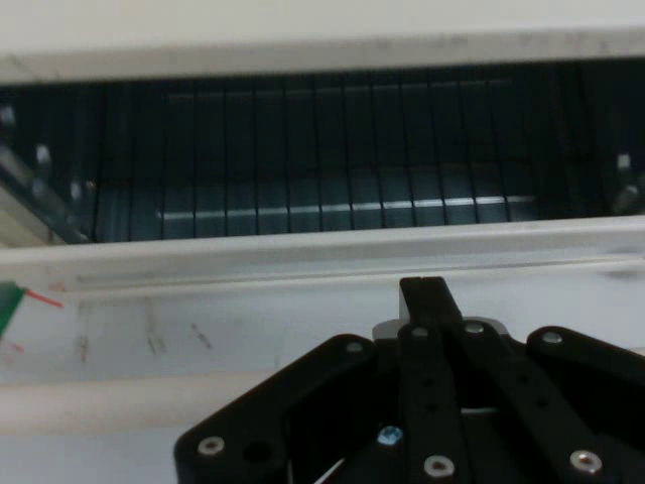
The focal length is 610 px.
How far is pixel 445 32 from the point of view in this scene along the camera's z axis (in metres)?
0.176

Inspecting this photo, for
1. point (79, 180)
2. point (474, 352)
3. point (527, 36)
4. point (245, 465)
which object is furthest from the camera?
point (79, 180)

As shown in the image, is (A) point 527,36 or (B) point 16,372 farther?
(B) point 16,372

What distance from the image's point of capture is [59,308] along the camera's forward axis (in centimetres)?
50.2

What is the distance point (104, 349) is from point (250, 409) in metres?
0.404

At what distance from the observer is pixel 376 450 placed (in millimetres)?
111

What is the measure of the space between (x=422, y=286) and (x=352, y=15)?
8.2cm

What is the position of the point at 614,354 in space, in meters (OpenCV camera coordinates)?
(0.065, 0.025, 0.137)

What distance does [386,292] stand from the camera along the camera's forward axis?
50.0cm

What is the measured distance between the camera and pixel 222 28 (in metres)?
0.179

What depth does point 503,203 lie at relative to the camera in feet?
1.591

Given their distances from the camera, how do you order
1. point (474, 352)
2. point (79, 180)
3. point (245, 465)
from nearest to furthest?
point (245, 465) → point (474, 352) → point (79, 180)

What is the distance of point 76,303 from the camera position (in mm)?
504

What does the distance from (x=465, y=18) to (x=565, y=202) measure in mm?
328

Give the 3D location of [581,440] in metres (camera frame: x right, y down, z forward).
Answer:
(0.042, 0.032, 0.100)

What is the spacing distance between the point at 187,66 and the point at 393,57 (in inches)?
2.39

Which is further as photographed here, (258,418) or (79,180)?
(79,180)

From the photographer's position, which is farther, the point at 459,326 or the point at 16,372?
the point at 16,372

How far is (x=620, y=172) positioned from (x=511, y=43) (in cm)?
29.0

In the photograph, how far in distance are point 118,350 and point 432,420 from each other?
422mm

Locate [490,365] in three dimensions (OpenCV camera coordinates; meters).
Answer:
(0.034, 0.026, 0.126)

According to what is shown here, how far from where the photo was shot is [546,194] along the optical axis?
47.6 centimetres

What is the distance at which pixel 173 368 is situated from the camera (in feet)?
1.573
